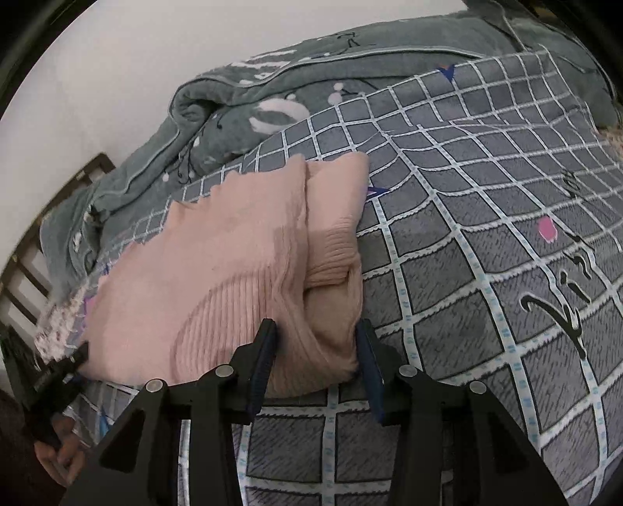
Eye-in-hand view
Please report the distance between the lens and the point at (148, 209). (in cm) 41.1
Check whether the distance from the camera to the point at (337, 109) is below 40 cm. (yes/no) yes
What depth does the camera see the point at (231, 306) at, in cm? 12.9
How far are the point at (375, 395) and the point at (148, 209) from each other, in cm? 53.1
